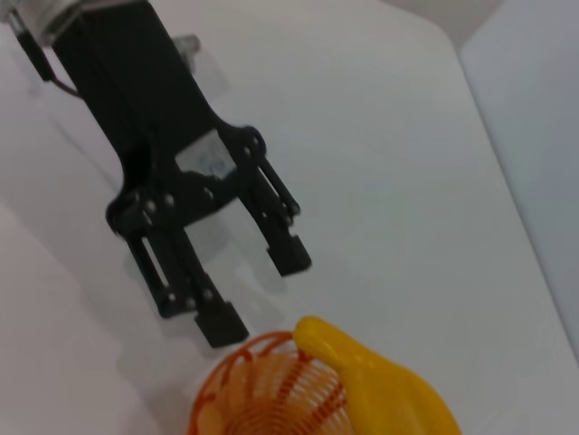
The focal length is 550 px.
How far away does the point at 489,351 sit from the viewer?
0.406 metres

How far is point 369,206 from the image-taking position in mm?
430

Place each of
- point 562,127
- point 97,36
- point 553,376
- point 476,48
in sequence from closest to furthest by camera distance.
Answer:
point 97,36 → point 553,376 → point 562,127 → point 476,48

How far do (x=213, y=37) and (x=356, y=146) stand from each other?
149 mm

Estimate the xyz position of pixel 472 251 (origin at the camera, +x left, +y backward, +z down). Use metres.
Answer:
(-0.148, -0.458, 0.027)

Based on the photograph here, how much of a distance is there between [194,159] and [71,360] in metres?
0.121

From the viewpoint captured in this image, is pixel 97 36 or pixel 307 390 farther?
pixel 307 390

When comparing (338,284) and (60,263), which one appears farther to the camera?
(338,284)

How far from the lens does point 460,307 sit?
1.363 ft

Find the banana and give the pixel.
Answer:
(380, 384)

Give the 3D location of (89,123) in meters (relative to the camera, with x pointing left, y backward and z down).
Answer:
(0.132, -0.355, -0.061)

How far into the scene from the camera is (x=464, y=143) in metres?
0.541

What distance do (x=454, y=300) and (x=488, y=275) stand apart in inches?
2.07

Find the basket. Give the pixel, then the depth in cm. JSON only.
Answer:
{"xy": [272, 394], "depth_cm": 30.0}

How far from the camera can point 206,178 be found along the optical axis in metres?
0.242

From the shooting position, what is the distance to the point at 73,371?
0.889ft

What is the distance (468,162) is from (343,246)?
0.200 metres

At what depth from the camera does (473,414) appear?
36.7 centimetres

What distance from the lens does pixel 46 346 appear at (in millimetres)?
272
